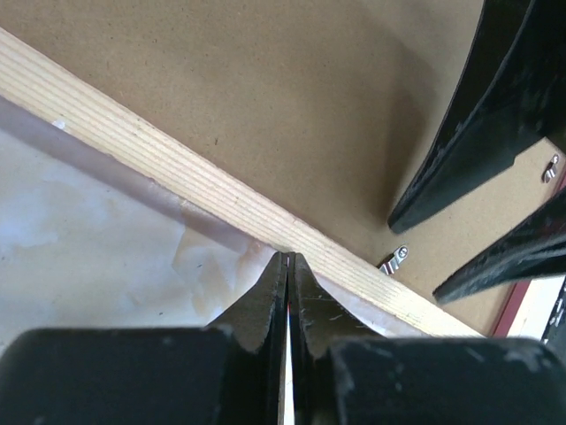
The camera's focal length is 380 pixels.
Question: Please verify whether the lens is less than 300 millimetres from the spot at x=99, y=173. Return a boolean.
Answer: true

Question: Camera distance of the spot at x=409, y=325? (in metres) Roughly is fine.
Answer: 0.19 metres or so.

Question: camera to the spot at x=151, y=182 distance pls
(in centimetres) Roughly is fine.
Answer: Looks like 14 centimetres.

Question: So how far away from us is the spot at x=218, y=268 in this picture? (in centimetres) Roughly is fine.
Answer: I'd estimate 16 centimetres.

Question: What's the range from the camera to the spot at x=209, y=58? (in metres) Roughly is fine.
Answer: Estimated at 0.13 metres.

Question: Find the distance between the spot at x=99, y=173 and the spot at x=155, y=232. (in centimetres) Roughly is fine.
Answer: I'd say 3 centimetres.

